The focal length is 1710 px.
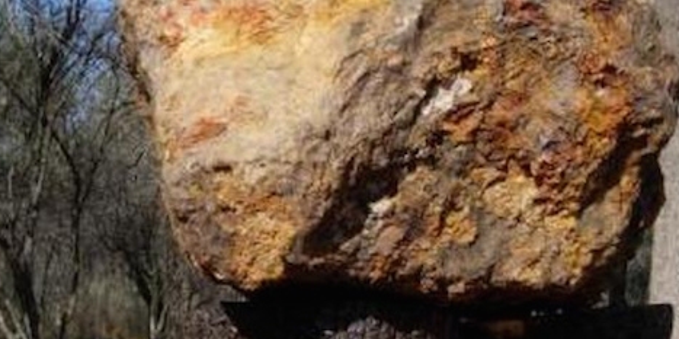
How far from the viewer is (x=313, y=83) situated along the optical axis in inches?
175

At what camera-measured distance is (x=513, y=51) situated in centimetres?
460

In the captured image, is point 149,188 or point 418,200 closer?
point 418,200

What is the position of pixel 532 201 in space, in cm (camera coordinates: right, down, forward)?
(52, 9, 462)

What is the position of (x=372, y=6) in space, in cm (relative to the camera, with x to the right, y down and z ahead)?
(9, -43, 452)

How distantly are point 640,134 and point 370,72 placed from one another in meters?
0.84

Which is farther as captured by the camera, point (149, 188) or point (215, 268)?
point (149, 188)

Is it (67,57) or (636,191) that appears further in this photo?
(67,57)

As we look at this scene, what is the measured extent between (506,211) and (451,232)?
0.18 m

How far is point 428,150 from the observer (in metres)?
4.49

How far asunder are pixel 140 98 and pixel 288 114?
2.65 ft

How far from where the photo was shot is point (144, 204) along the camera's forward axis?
3501cm

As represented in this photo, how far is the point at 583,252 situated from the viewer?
4.71 metres

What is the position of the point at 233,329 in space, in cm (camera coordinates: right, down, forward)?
(-29, 43, 465)

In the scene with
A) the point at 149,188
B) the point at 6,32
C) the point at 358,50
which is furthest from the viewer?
the point at 149,188

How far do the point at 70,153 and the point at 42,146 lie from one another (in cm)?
145

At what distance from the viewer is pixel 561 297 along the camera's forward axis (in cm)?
482

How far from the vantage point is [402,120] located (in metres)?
4.43

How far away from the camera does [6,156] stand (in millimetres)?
22775

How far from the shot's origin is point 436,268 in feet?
14.8

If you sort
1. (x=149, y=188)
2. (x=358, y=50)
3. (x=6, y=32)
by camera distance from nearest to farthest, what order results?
1. (x=358, y=50)
2. (x=6, y=32)
3. (x=149, y=188)

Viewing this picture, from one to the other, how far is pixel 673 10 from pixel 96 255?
88.8 ft

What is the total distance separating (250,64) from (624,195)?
1.12 meters
